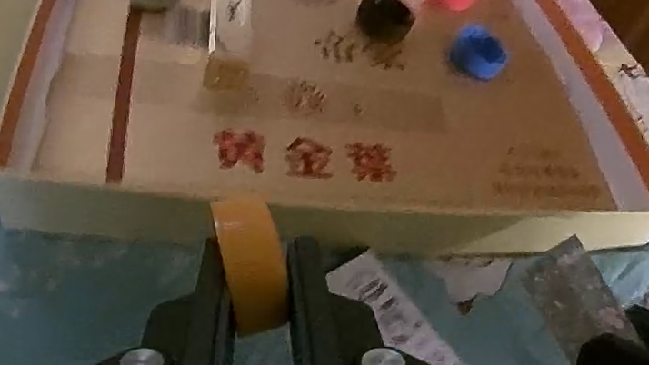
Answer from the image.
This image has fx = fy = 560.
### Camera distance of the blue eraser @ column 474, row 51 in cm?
28.9 centimetres

